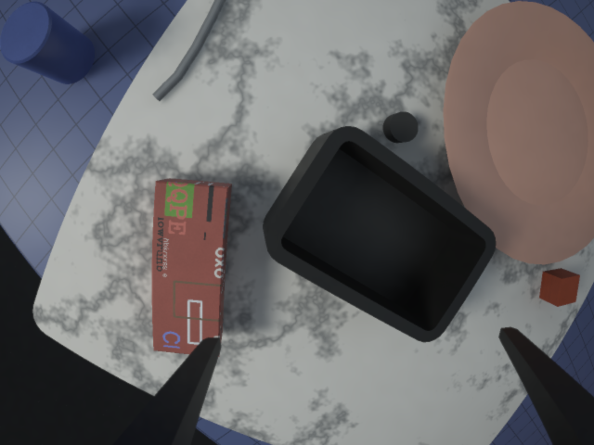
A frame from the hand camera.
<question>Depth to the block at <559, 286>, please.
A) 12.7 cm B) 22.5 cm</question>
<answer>B) 22.5 cm</answer>
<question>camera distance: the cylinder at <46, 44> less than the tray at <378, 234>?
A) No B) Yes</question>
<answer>B) Yes</answer>
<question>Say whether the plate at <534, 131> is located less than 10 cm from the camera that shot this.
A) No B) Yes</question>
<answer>A) No</answer>
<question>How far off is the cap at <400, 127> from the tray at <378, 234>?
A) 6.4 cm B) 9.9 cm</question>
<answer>A) 6.4 cm</answer>
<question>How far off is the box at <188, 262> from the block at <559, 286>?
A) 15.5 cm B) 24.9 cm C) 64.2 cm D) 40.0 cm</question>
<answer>B) 24.9 cm</answer>
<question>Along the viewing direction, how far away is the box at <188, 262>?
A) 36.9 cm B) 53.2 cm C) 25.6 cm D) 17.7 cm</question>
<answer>D) 17.7 cm</answer>
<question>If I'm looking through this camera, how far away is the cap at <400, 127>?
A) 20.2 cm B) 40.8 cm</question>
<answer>A) 20.2 cm</answer>
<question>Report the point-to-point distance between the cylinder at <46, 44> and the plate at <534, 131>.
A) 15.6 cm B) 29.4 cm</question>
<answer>B) 29.4 cm</answer>
